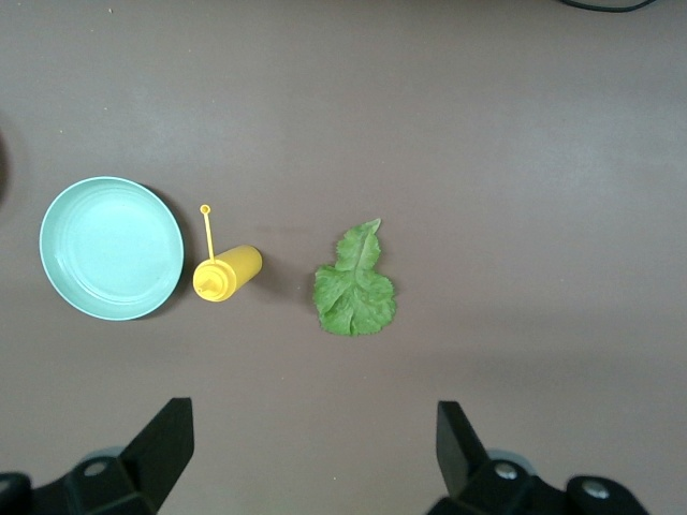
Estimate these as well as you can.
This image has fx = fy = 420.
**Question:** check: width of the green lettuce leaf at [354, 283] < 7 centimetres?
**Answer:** nope

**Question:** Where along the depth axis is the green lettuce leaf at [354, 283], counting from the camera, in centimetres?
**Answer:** Looks like 58.0 centimetres.

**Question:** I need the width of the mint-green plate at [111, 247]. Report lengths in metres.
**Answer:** Maybe 0.200 metres.

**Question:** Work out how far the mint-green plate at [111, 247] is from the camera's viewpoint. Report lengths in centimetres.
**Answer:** About 58.5 centimetres.

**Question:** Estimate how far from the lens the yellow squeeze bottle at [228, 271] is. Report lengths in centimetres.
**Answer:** Maybe 44.7 centimetres.

